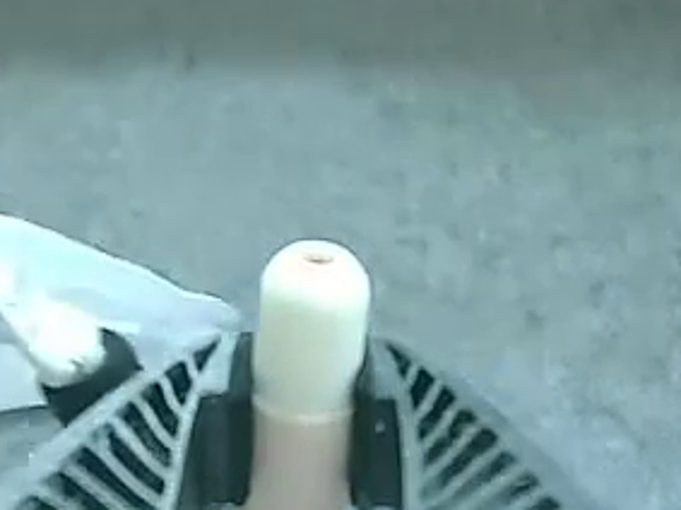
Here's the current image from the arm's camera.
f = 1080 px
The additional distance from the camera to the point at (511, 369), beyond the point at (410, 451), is 8.7 inches.
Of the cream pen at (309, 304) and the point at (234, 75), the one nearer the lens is the cream pen at (309, 304).
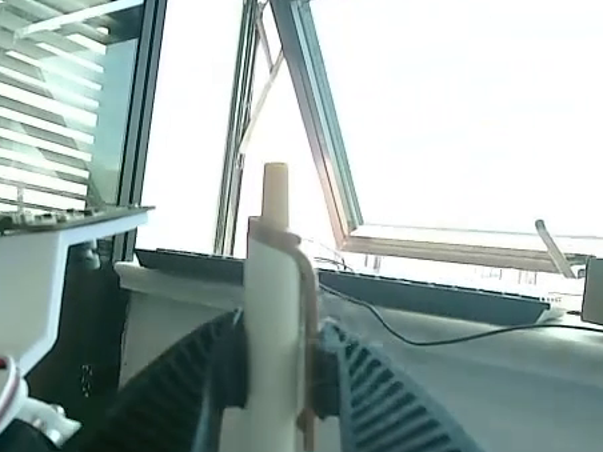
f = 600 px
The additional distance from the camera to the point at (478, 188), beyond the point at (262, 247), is 26.3 inches.
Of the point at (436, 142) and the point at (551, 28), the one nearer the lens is the point at (551, 28).
